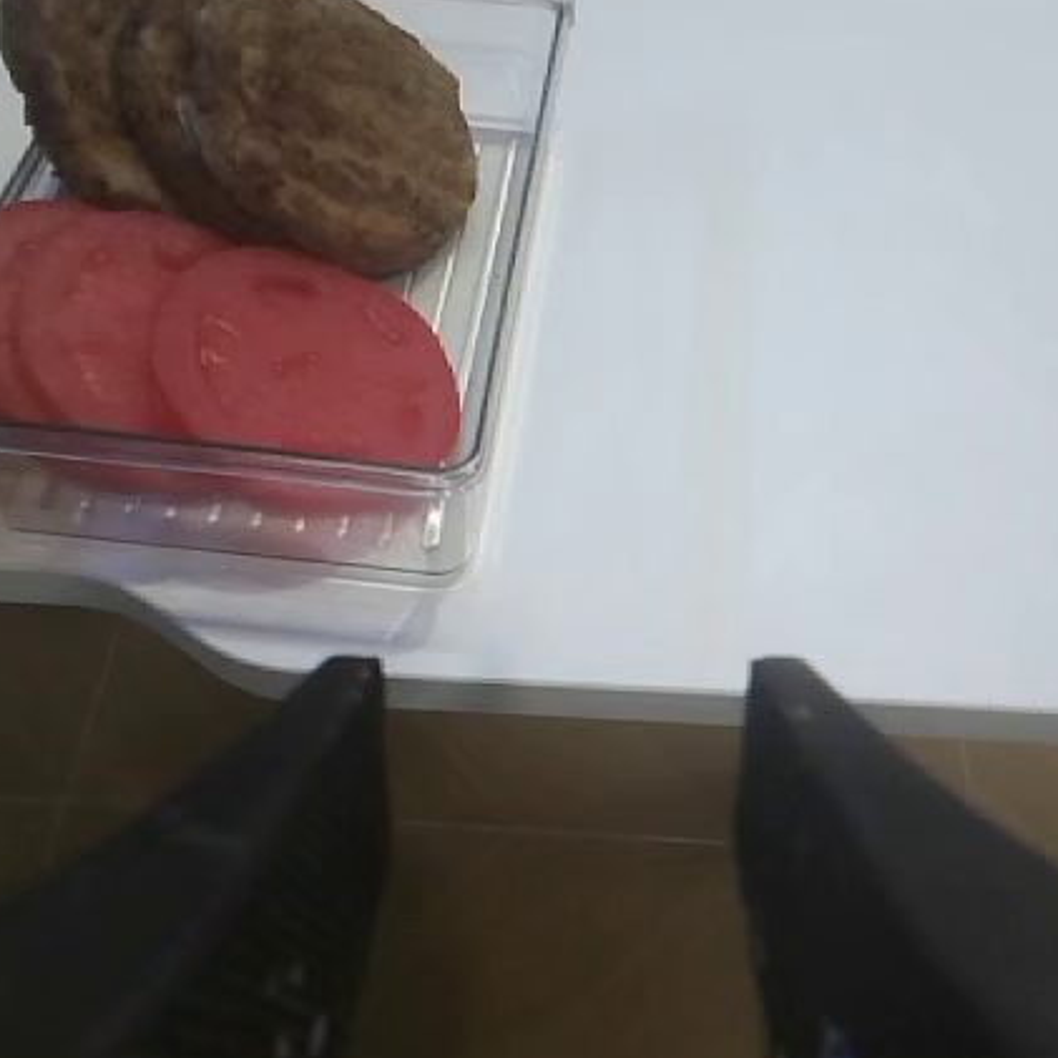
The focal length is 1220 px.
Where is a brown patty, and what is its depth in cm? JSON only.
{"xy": [325, 119], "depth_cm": 34.6}
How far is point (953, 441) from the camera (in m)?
0.338
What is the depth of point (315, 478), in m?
0.272
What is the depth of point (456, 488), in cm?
27.7
